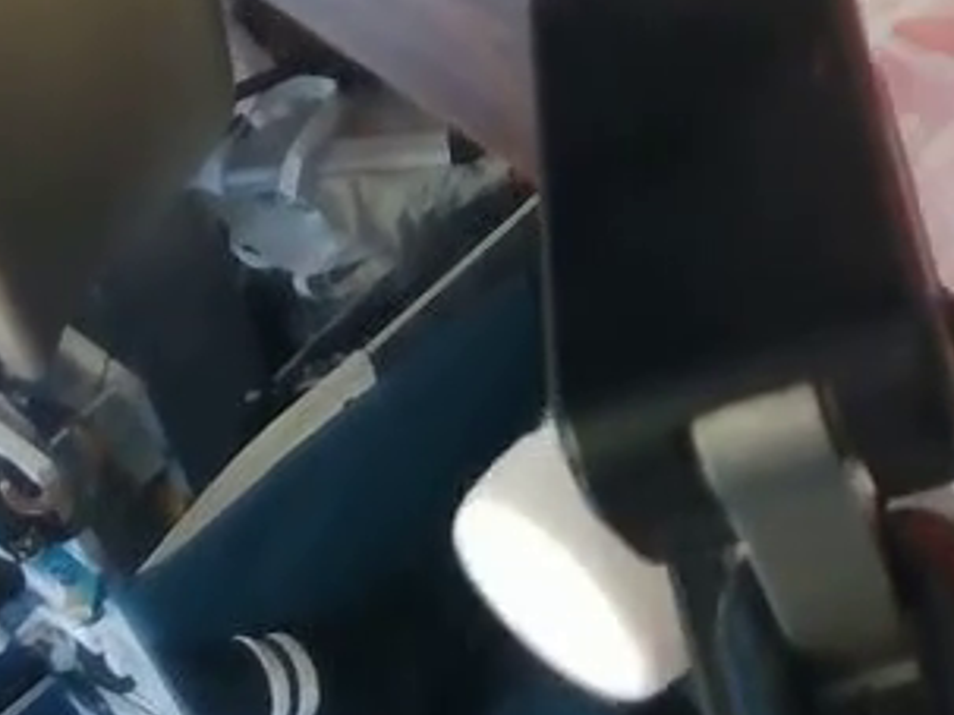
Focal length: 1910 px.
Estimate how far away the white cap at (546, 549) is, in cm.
22.3
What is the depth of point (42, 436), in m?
2.058
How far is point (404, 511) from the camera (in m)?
2.131
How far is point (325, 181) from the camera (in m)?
2.198
